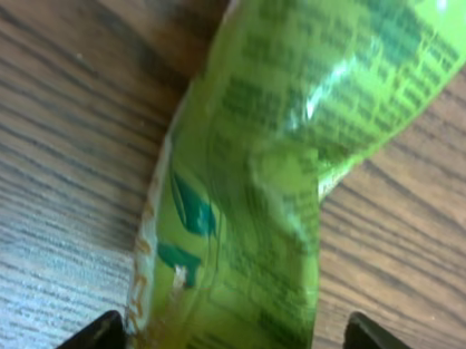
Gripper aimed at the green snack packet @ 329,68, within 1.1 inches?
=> No.
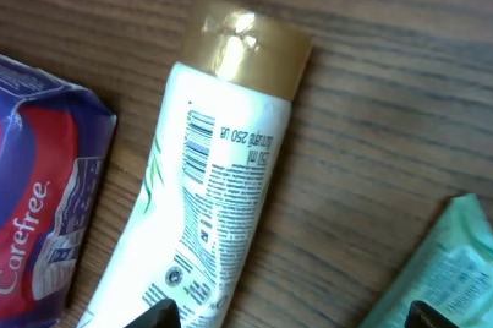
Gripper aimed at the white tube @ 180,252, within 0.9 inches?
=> No.
